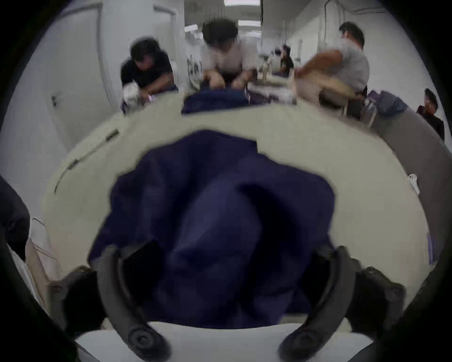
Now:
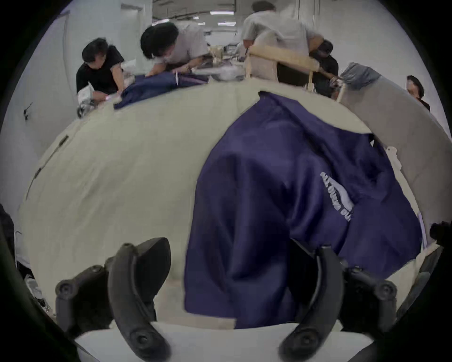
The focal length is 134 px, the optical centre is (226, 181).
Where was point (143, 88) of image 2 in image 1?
[214, 100]
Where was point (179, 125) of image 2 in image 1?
[282, 154]
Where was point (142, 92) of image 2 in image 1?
[212, 102]
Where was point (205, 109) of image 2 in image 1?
[292, 139]
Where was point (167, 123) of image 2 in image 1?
[269, 149]
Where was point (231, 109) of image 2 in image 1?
[310, 142]
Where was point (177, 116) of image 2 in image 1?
[273, 142]
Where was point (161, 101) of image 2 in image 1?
[241, 118]
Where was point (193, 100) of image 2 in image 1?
[273, 124]
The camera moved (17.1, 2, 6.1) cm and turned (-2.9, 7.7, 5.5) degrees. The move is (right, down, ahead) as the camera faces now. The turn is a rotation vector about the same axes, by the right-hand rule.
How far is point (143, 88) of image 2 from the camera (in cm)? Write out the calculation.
In image 1: (214, 100)
Lens distortion: too large to triangulate
Depth by eye ≈ 35.6 cm
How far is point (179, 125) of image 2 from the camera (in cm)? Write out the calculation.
In image 1: (282, 154)
Lens distortion: too large to triangulate
Depth by eye ≈ 23.5 cm
